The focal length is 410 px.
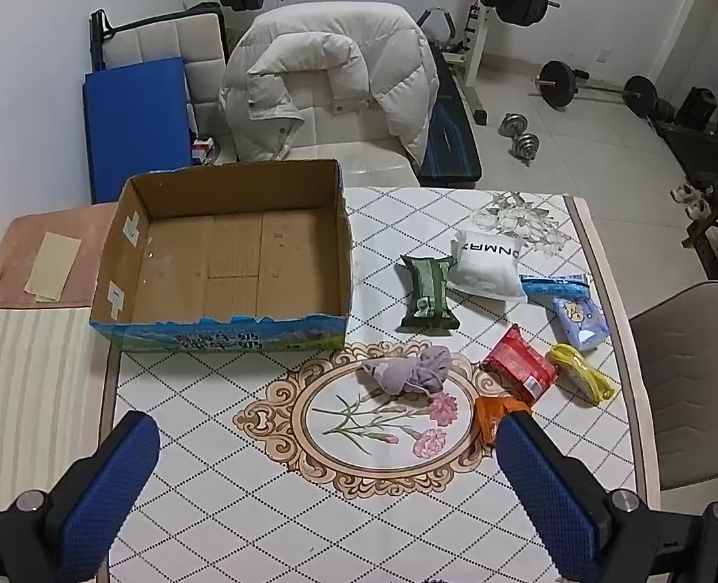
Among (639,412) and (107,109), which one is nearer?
(639,412)

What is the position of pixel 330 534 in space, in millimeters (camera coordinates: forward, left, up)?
(441, 30, -302)

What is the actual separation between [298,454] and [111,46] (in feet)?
3.843

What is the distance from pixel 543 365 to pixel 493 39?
7.449 ft

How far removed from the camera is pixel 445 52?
1996mm

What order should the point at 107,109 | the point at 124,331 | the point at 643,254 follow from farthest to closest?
the point at 643,254 → the point at 107,109 → the point at 124,331

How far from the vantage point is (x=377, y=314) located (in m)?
0.587

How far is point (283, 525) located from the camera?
1.453 ft

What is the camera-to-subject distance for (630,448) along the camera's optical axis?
507 mm

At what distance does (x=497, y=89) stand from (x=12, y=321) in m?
2.467

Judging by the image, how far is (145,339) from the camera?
1.583ft

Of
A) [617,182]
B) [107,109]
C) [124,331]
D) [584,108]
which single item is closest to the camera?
[124,331]

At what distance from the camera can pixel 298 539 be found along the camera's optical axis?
0.435 metres

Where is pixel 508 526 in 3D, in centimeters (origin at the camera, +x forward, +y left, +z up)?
(45.3, -20.5, -31.1)

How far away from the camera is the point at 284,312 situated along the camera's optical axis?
1.869ft

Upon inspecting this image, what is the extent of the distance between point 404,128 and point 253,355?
31.74 inches

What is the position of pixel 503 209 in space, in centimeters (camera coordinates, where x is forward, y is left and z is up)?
(69.7, -26.2, 14.7)

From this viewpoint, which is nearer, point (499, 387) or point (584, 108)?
point (499, 387)

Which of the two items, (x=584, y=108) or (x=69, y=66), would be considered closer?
(x=69, y=66)

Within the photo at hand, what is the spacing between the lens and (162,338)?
47.8cm

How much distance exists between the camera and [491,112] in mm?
1969

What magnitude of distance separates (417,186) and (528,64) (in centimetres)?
183.0

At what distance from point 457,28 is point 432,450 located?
2.263 meters
